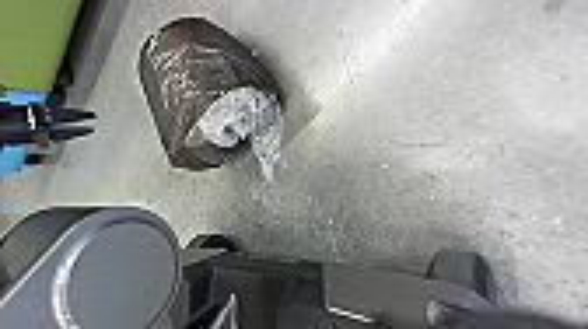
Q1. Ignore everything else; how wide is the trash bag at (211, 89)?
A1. ~28.0 cm

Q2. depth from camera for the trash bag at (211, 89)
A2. ~60.5 cm

